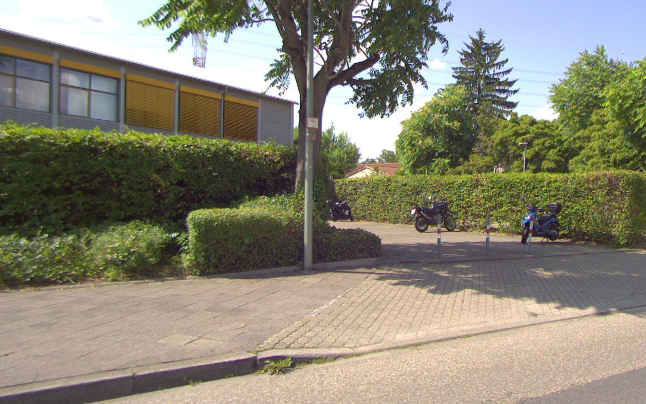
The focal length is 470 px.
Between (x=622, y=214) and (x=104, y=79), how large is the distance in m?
21.9

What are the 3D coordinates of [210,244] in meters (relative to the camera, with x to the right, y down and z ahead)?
(-1.85, 0.69, 8.19)

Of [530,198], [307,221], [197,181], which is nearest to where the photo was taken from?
[307,221]

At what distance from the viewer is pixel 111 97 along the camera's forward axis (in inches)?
908

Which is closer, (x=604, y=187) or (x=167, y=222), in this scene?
(x=167, y=222)

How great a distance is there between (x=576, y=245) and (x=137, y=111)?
65.8 ft

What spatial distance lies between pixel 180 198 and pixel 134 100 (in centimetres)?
1425

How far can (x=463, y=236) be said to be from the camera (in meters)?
14.9

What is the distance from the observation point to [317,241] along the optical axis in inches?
359

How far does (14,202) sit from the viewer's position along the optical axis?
28.4 ft

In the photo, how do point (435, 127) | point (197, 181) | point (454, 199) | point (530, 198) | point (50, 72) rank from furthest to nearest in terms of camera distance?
1. point (435, 127)
2. point (50, 72)
3. point (454, 199)
4. point (530, 198)
5. point (197, 181)

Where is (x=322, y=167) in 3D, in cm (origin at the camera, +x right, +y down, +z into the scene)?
(1, -82, 1169)

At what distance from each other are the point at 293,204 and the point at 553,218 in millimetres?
9828

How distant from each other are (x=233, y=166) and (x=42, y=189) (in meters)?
3.67

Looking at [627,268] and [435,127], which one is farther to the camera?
[435,127]

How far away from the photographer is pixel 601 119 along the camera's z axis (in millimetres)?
25162

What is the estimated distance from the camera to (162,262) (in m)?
8.30

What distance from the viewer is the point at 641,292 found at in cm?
714

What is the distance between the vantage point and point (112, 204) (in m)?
9.27

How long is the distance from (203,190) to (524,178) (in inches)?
444

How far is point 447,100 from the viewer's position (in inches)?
1299

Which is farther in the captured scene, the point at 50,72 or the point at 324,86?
the point at 50,72

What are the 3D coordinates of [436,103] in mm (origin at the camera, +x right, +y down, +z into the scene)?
(8069, -6743, 32812)
